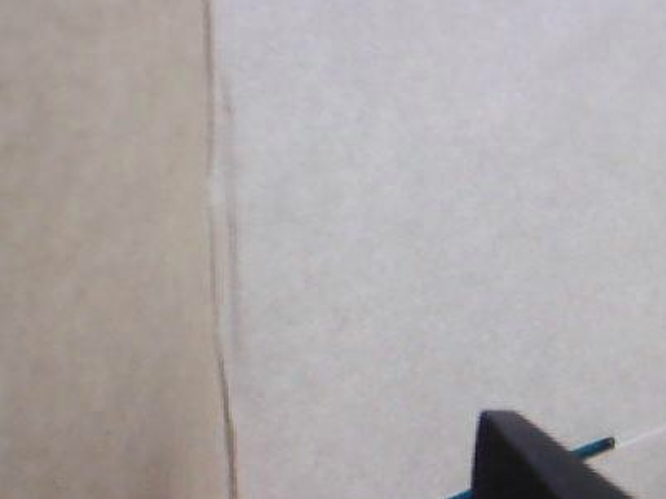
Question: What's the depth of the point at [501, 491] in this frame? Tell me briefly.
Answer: Depth: 108 millimeters.

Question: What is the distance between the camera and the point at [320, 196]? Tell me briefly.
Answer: Approximately 190 millimeters.

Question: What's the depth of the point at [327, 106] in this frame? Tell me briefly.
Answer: Roughly 186 millimeters.

